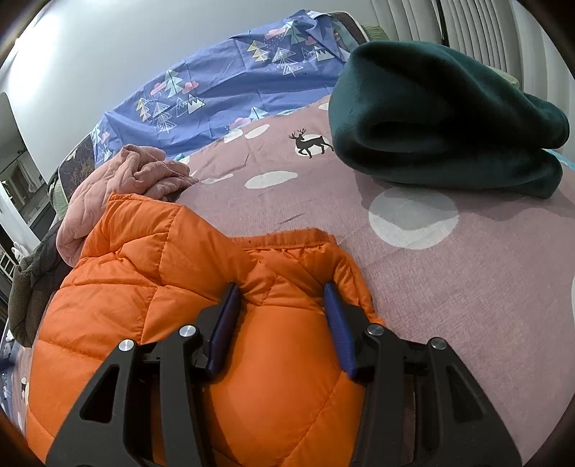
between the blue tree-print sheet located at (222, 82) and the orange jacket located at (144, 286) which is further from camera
the blue tree-print sheet
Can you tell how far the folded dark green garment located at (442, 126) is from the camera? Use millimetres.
roughly 108 millimetres
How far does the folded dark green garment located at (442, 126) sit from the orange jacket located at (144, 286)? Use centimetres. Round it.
roughly 21 centimetres
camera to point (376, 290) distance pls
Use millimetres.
roughly 103 millimetres
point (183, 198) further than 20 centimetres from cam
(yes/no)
yes
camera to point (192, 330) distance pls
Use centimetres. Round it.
roughly 7 centimetres
